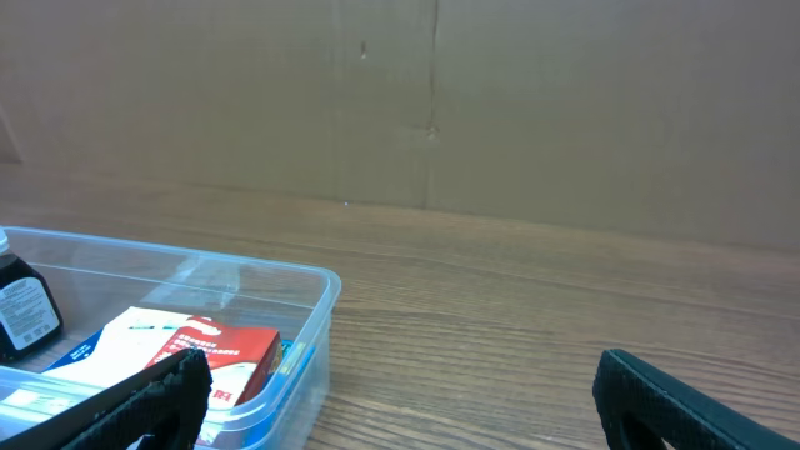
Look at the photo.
1. Fingertips to the container at pixel (106, 274), what's the distance?
35.2 centimetres
